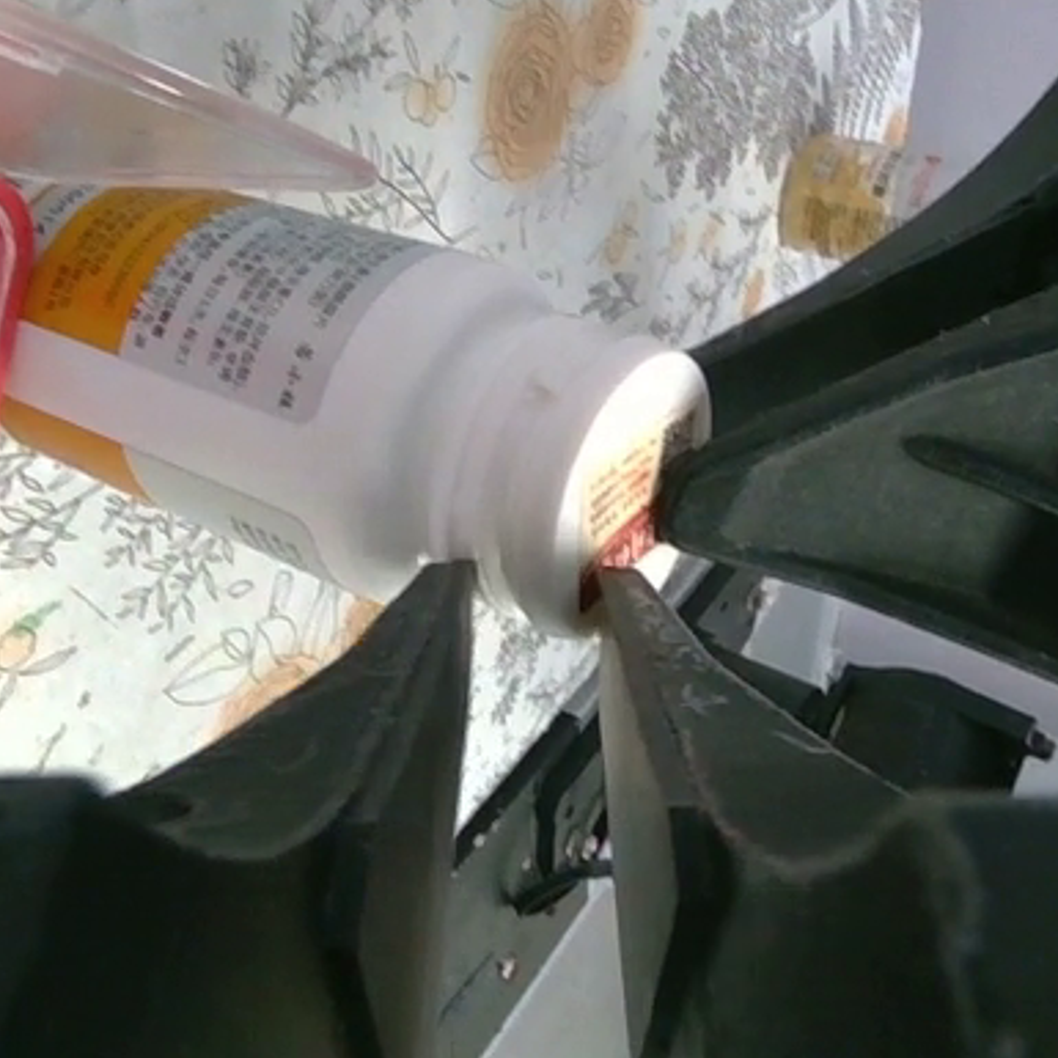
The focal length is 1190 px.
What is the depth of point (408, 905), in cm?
9.2
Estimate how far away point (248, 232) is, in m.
0.161
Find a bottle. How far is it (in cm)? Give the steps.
Position in the image: (322, 383)
Opposite edges: (305, 569), (391, 236)
Size in pixels = √((391 - 305)² + (569 - 236)²) = 344 px
True size ≈ 4.5 cm
Distance from the camera = focal length · true size / size in pixels = 1190 · 4.5 / 344 = 15.6 cm
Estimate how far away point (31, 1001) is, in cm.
3.4
